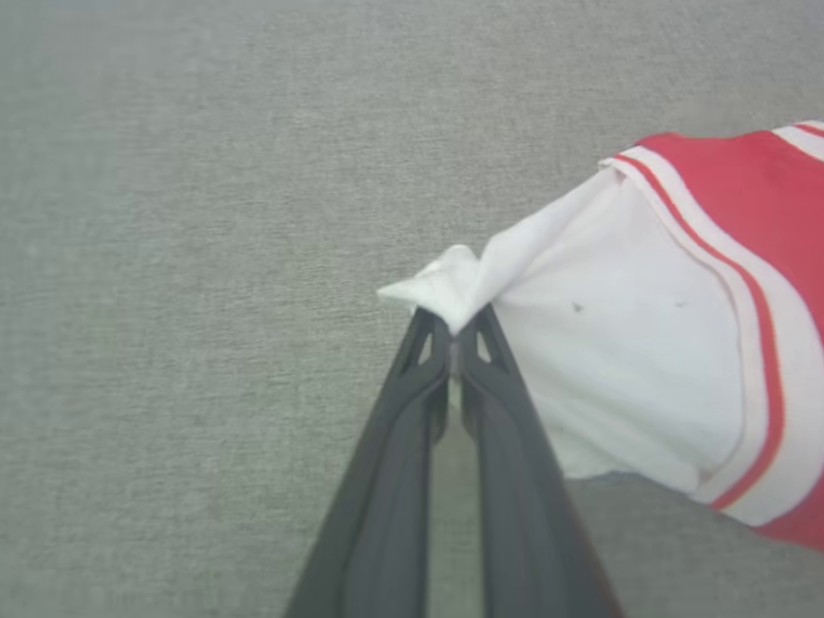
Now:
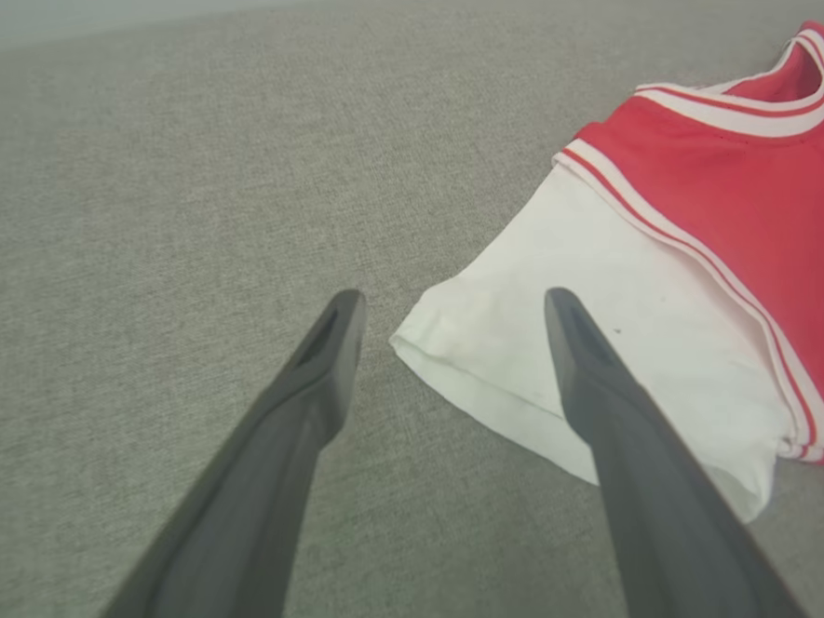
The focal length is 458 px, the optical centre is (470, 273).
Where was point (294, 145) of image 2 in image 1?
[617, 58]
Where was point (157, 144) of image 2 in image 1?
[491, 34]
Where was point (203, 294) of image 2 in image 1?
[546, 178]
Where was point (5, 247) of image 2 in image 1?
[370, 101]
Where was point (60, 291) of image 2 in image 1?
[422, 149]
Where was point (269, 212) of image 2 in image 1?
[600, 117]
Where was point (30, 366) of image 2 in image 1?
[404, 206]
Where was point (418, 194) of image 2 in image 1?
[740, 127]
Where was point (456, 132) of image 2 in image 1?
[775, 74]
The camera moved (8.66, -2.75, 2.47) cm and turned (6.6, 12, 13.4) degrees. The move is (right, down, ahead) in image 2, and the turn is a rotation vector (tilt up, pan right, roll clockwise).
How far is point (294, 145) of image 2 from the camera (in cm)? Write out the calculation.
Same point in image 1: (617, 58)
Lens distortion: small
Corrected for the turn = (617, 58) rotated by (-6.6, -12, -13.4) degrees = (470, 110)
Disparity in x = 470 - 294 = 176 px
Pixels from centre = 470 - 470 = 0 px
Depth = (focal length * move right - pixels from centre * move ahead) / disparity = (458 * 8.66 - 0 * 2.47) / 176 = (3966.28 - 0) / 176 = 3966.28 / 176 = 22.5 cm
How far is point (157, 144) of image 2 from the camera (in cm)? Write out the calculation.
Same point in image 1: (491, 34)
Lens distortion: small
Corrected for the turn = (491, 34) rotated by (-6.6, -12, -13.4) degrees = (348, 105)
Disparity in x = 348 - 157 = 191 px
Pixels from centre = 348 - 470 = -122 px
Depth = (focal length * move right - pixels from centre * move ahead) / disparity = (458 * 8.66 - (-122) * 2.47) / 191 = (3966.28 - (-301.34)) / 191 = 4267.62 / 191 = 22.3 cm
